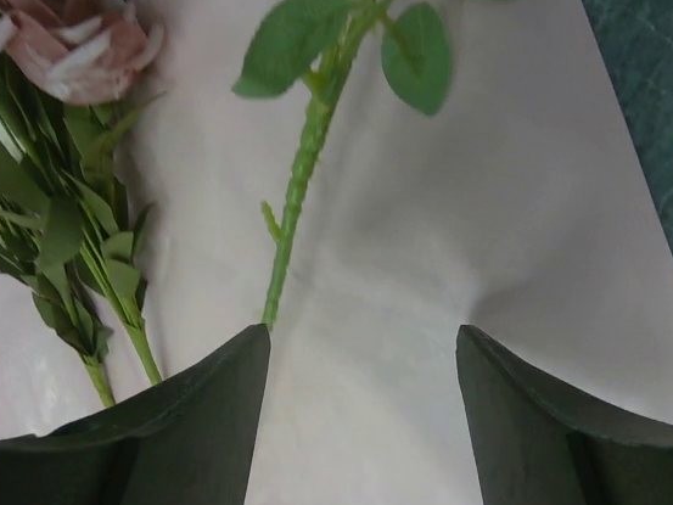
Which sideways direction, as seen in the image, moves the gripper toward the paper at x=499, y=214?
right
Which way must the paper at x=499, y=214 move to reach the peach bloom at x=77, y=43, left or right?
left
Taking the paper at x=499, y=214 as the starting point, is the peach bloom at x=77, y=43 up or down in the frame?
up
